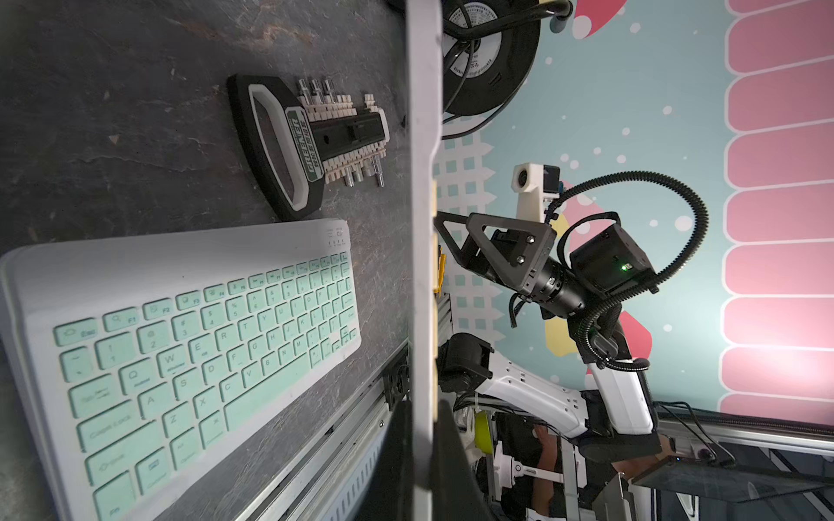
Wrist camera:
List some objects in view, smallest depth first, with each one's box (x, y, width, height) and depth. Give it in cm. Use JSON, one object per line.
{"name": "white keyboard", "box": [0, 220, 361, 301], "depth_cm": 16.9}
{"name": "screwdriver bit set", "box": [227, 74, 163, 147], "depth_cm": 26.7}

